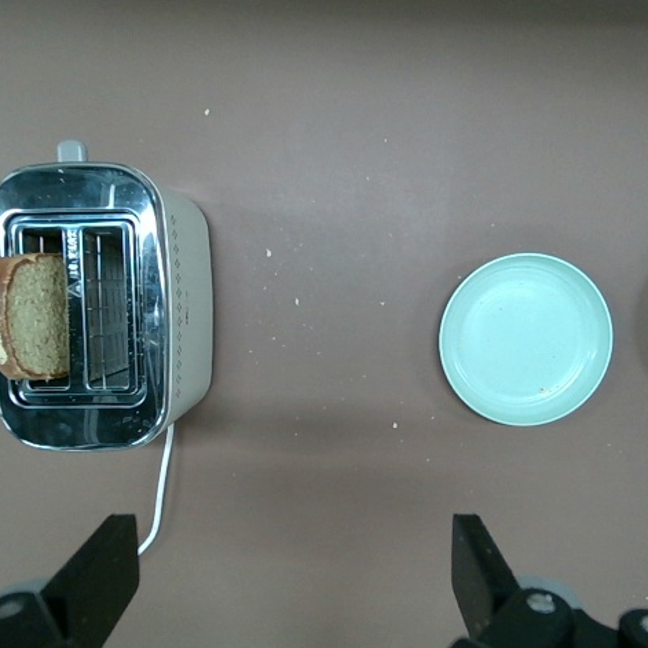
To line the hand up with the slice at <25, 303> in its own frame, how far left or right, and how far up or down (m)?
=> left: 0.234 meters, then up: 0.055 meters
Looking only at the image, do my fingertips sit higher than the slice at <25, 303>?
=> no
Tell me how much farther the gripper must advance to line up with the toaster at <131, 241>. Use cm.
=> 29.2 centimeters
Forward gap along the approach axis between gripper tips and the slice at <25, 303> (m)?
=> 0.264 meters
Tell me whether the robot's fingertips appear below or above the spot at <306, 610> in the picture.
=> above
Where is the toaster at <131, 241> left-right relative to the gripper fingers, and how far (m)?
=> left: 0.157 meters
